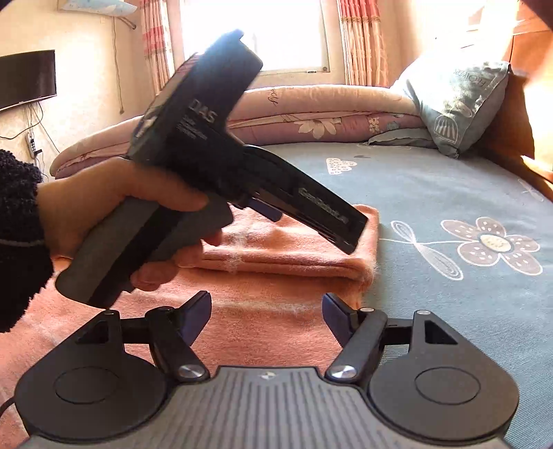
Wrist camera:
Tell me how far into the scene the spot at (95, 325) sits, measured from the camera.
71mm

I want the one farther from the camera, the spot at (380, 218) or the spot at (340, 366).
the spot at (380, 218)

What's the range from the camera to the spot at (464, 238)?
255mm

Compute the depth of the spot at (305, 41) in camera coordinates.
1903mm

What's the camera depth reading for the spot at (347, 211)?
145mm

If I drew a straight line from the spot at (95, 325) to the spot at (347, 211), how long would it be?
137mm

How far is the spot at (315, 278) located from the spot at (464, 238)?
213mm

